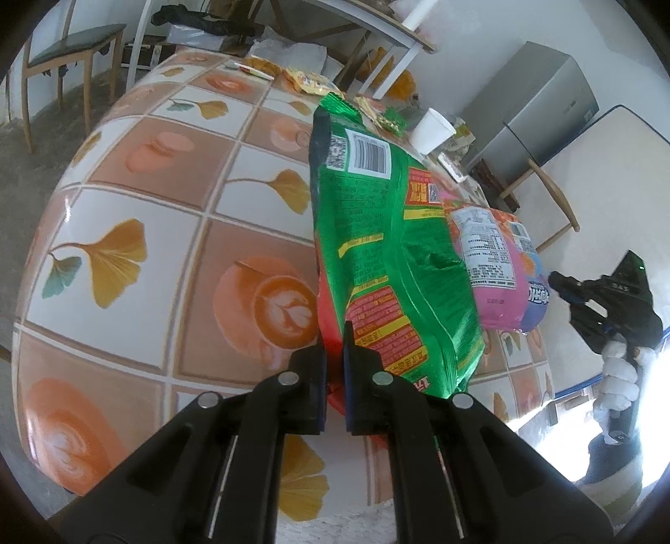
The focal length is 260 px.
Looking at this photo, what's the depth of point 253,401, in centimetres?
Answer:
6.4 centimetres or so.
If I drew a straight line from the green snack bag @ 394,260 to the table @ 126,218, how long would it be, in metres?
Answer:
Somewhere around 0.151 metres.
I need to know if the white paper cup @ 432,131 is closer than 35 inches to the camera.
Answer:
Yes.
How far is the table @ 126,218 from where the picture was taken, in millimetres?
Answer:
The camera is 104 millimetres from the table @ 126,218.
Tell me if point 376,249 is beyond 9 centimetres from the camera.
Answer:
Yes.
